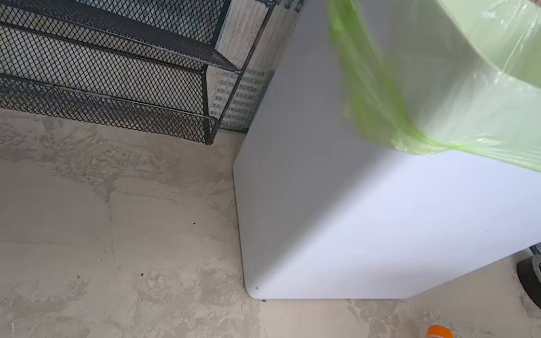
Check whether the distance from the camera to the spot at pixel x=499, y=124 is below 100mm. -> No
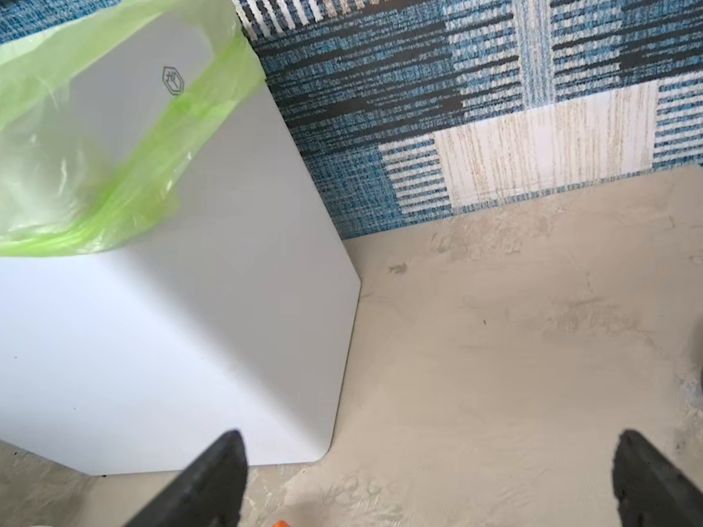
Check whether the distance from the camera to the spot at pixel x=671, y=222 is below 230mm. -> No
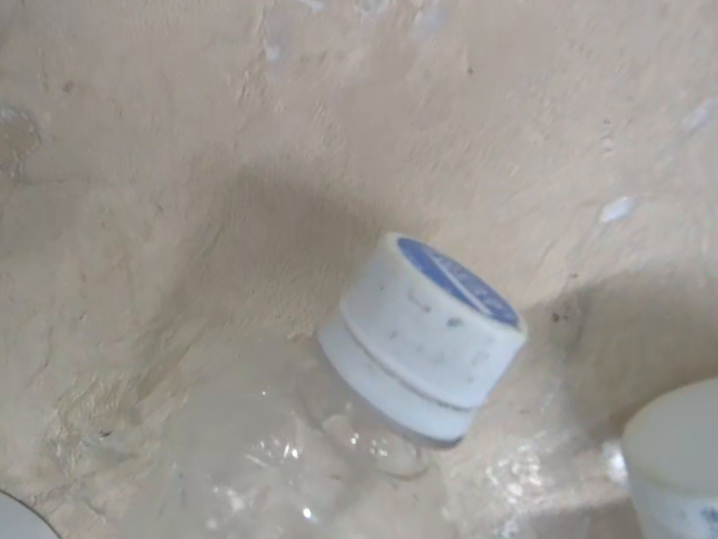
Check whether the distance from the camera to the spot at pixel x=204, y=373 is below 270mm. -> Yes
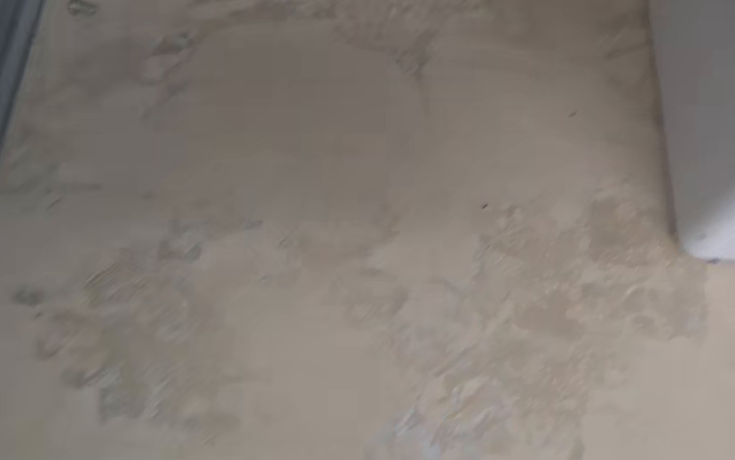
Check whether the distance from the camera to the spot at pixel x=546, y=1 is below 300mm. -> No
